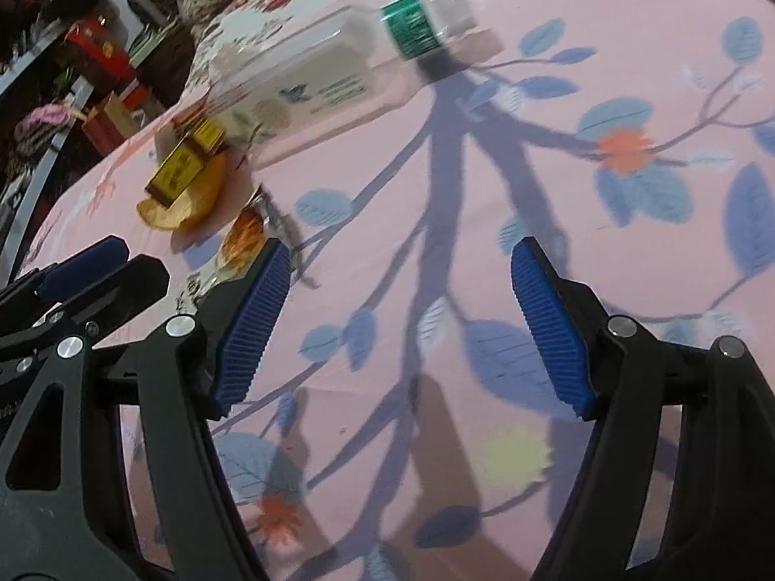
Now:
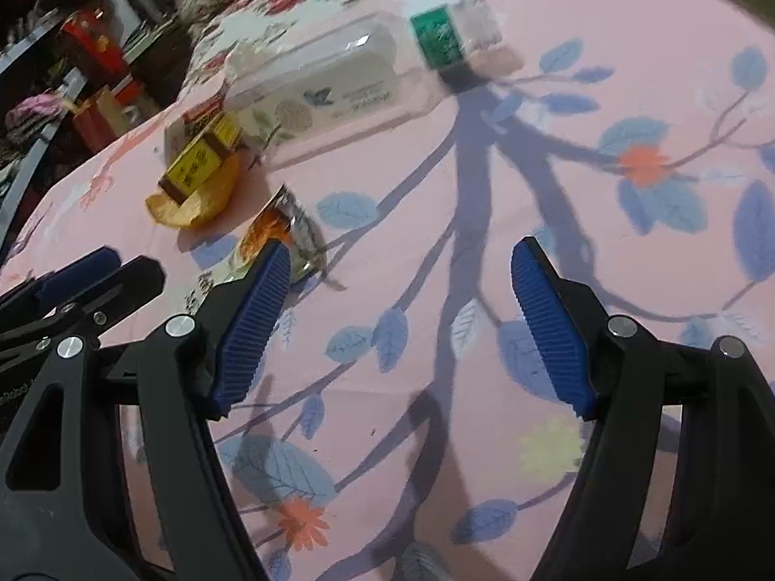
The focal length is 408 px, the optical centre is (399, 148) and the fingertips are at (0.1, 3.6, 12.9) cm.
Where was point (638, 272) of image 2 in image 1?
[616, 267]
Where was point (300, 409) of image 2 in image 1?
[276, 407]
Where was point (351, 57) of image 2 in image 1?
[322, 52]
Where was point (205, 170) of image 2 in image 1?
[189, 173]
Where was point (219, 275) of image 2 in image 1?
[205, 276]
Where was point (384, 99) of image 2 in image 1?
[361, 92]
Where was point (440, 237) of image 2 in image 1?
[411, 232]
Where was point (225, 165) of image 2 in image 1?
[208, 167]
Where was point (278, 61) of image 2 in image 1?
[257, 59]
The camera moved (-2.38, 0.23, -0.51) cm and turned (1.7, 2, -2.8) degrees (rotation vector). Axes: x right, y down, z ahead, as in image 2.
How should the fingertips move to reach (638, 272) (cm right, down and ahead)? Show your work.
In image 1: (616, 267)
Lens distortion: too large to triangulate
Depth by eye ~ 14.5 cm
Right of the camera ~ 10.1 cm
Down from the camera ~ 5.2 cm
From the fingertips = (right, down, depth) - fingertips = (10.1, 5.2, 14.5) - (0.1, 3.6, 12.9) = (10.0, 1.6, 1.6) cm
Between the fingers? no
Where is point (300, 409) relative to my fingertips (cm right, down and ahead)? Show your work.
In image 1: (276, 407)
Lens distortion: too large to triangulate
Depth by eye ~ 15.9 cm
Right of the camera ~ -4.7 cm
Down from the camera ~ 12.3 cm
From the fingertips = (right, down, depth) - fingertips = (-4.7, 12.3, 15.9) - (0.1, 3.6, 12.9) = (-4.8, 8.7, 3.0) cm
Between the fingers? no
